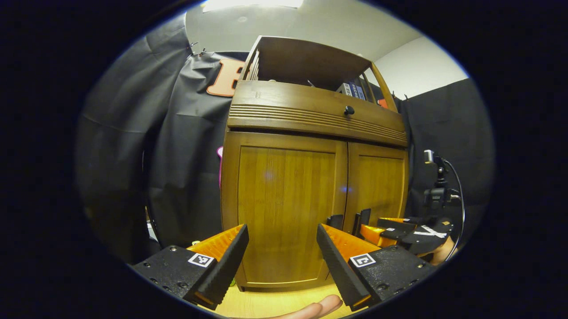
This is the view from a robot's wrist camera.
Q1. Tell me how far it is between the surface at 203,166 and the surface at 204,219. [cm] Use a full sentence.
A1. Between the surface at 203,166 and the surface at 204,219, the distance is 28.3 centimeters.

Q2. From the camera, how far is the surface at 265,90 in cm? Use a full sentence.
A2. The surface at 265,90 sits 27.8 centimeters from the camera.

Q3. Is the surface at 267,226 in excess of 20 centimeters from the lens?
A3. yes

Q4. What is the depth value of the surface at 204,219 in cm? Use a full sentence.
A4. The z-distance from the camera to the surface at 204,219 is 52.7 centimeters.

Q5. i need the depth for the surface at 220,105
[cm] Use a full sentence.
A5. As far as I can tell, the surface at 220,105 is 58.9 centimeters from the camera.

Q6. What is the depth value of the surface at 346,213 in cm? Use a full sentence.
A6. In this image, the depth of the surface at 346,213 is roughly 28.2 centimeters.

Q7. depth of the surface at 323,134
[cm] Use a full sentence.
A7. The surface at 323,134 lies at roughly 29.0 centimeters from the camera.

